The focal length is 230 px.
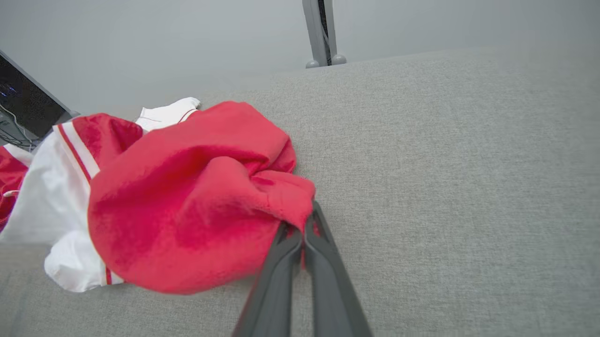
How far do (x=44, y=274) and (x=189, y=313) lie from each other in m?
0.212

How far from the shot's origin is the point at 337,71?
1.163ft

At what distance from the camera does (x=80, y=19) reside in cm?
57.7

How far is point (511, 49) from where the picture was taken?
0.976 ft

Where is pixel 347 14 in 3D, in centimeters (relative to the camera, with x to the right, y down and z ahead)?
(10.9, -41.0, 53.5)

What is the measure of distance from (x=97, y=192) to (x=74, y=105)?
3.441 feet

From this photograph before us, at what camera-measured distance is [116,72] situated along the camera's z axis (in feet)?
2.320

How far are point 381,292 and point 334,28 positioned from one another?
2.026ft

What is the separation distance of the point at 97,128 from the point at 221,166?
0.167m

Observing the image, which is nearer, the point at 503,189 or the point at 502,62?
the point at 503,189

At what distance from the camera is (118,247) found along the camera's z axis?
0.445 feet

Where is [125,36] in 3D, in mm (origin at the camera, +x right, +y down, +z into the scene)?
(-483, -416, 610)

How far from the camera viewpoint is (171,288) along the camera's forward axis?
0.403ft

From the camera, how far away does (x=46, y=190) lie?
196mm

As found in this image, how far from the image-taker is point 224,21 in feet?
1.855

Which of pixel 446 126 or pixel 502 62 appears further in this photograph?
pixel 502 62

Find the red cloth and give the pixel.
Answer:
[197,196]

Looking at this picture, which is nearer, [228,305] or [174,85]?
[228,305]
